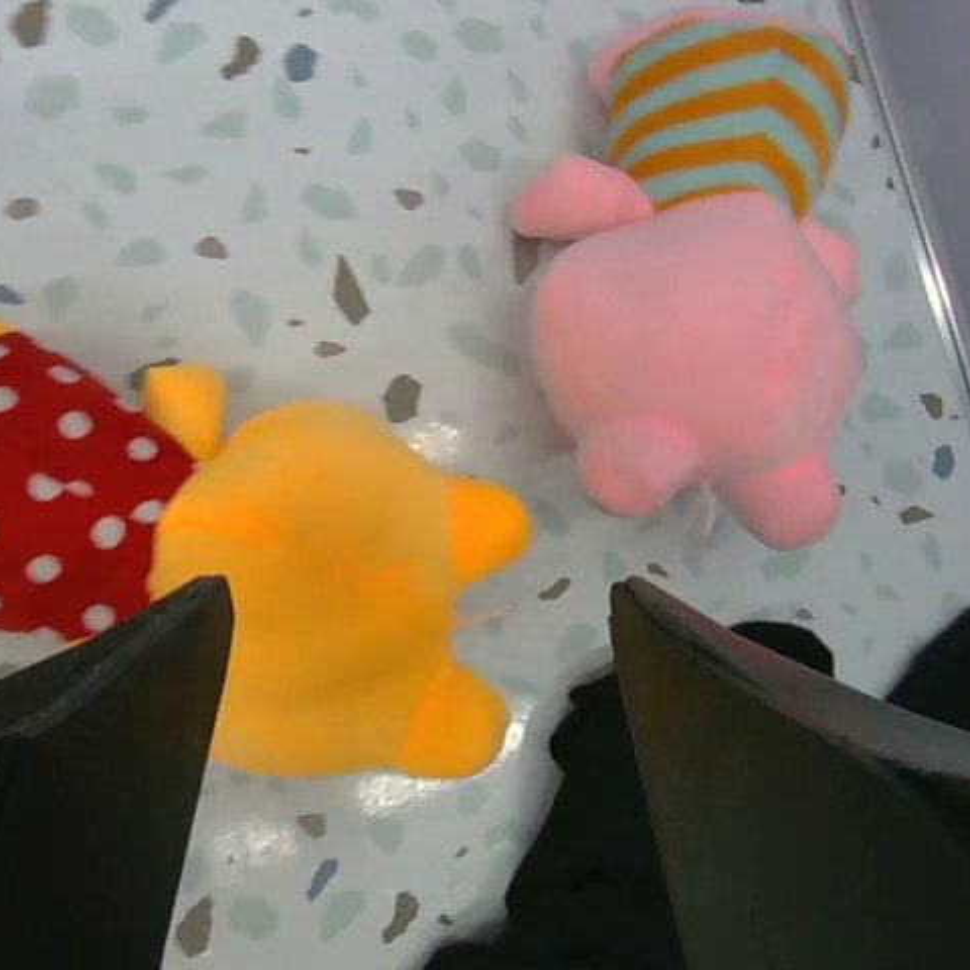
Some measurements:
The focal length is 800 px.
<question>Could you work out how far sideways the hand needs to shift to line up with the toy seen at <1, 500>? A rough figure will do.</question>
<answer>4 inches left or so.</answer>
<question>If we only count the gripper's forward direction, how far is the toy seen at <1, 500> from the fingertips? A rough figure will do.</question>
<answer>About 2 inches.</answer>
